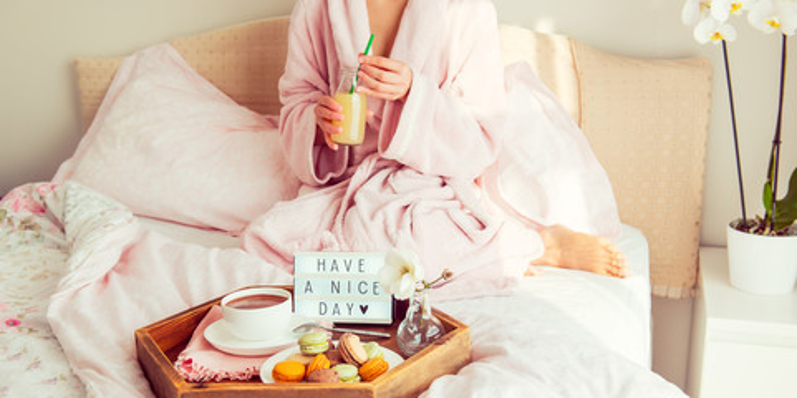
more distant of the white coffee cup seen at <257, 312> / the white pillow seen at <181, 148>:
white pillow
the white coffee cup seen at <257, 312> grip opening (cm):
10.0
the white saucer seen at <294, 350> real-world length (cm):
19.9
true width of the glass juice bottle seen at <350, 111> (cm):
6.3
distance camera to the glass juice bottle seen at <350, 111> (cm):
193.3
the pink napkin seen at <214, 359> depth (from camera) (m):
1.445
